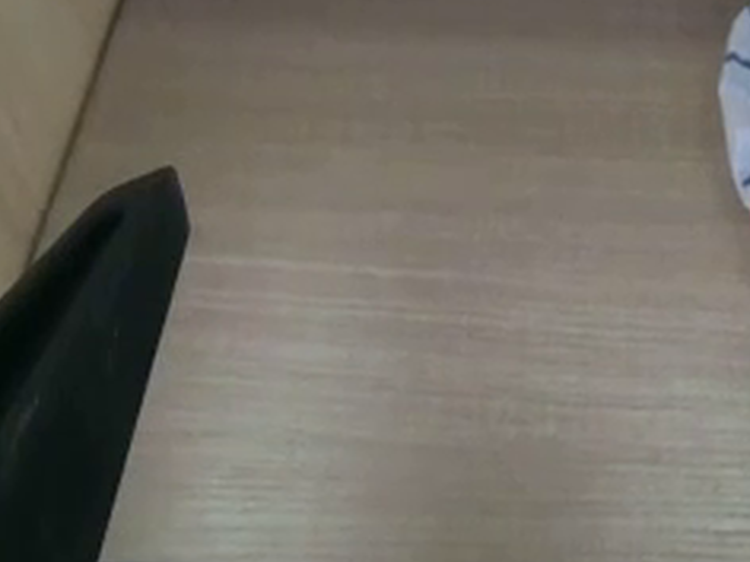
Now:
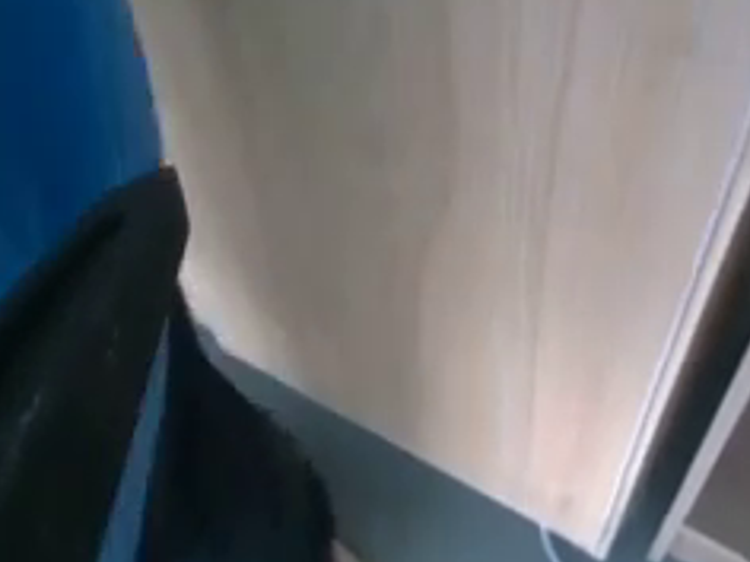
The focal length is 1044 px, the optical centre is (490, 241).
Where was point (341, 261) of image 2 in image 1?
out of view
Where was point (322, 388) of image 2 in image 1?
out of view
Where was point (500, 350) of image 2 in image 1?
out of view
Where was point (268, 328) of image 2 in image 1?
out of view
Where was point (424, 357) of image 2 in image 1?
out of view
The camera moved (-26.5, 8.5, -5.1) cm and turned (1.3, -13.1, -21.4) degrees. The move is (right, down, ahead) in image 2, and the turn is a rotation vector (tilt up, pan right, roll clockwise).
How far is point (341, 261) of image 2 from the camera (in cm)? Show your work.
In image 1: out of view, so can't triangulate
Estimated depth ≈ 75.4 cm
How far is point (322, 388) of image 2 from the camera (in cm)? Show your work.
In image 1: out of view, so can't triangulate
Estimated depth ≈ 100.0 cm
